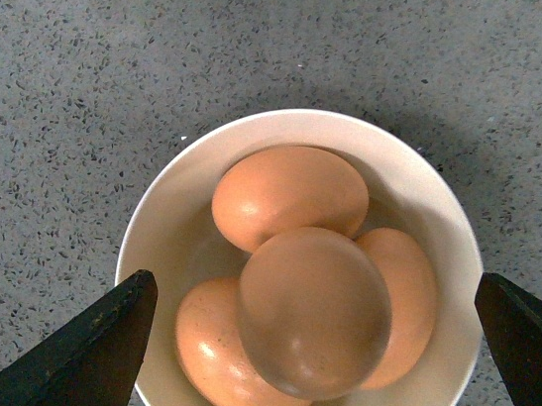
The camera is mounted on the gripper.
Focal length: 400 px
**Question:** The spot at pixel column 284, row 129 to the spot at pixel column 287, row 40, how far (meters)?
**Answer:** 0.068 m

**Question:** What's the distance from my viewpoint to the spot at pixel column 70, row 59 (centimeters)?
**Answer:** 18.0 cm

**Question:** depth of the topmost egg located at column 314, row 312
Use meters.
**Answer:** 0.095 m

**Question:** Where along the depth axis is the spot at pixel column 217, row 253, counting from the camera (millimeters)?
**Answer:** 160 mm

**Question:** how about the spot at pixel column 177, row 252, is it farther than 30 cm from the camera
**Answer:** no

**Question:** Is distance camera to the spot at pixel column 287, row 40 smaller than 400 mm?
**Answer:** yes

